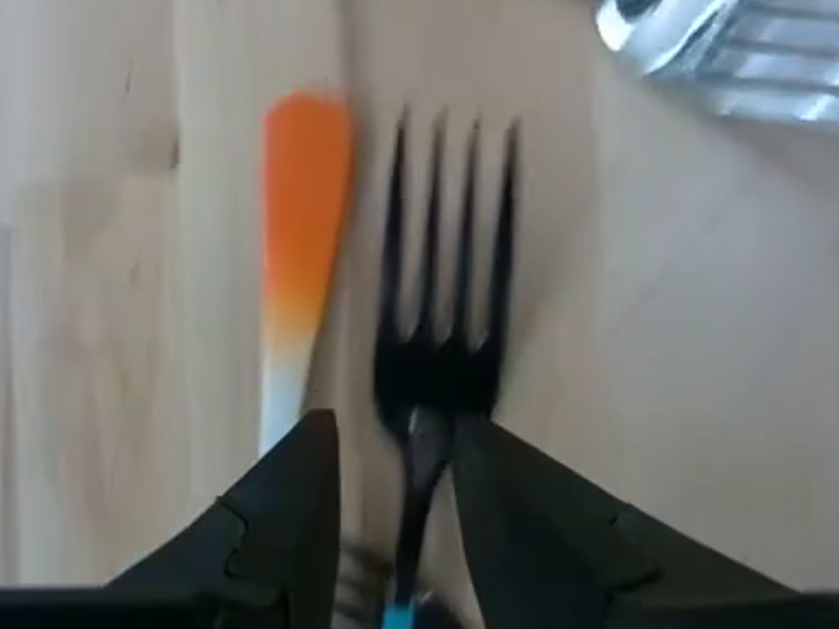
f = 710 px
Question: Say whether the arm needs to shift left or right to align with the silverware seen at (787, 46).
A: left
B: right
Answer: B

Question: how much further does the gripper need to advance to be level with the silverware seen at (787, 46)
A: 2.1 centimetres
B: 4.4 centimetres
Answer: B

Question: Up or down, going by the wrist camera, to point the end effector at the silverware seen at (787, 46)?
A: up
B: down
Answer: A

